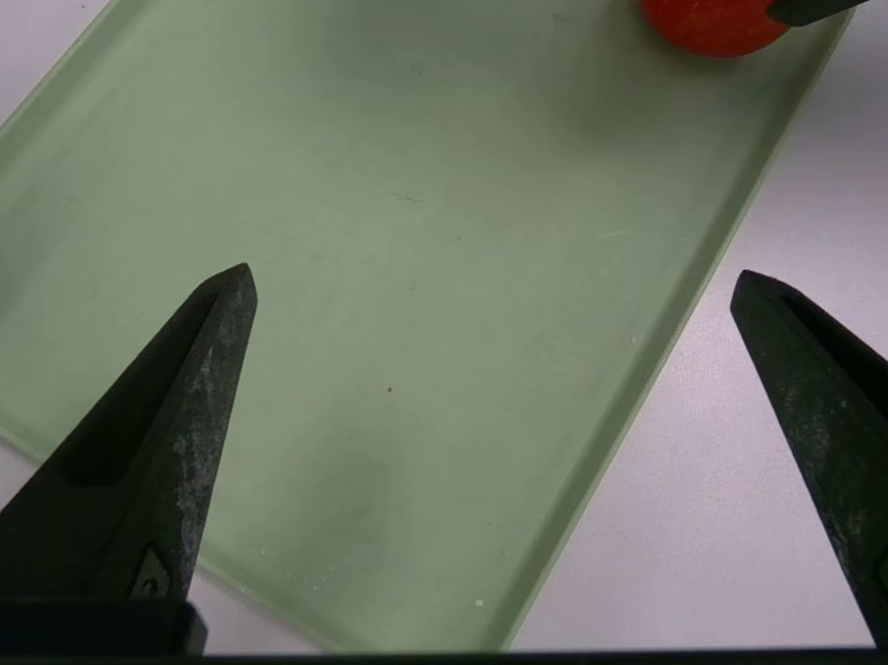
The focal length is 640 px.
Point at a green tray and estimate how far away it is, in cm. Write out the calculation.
Pixel: (411, 126)
Edge pixels: (71, 50), (655, 372)
Size in the image = √((655 - 71)² + (372 - 50)²) = 667 px
True size ≈ 27.3 cm
Distance from the camera = focal length · true size / size in the image = 640 · 27.3 / 667 = 26.2 cm
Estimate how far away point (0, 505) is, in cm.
23.6
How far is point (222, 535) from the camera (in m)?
0.238
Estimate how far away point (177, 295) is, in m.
0.253
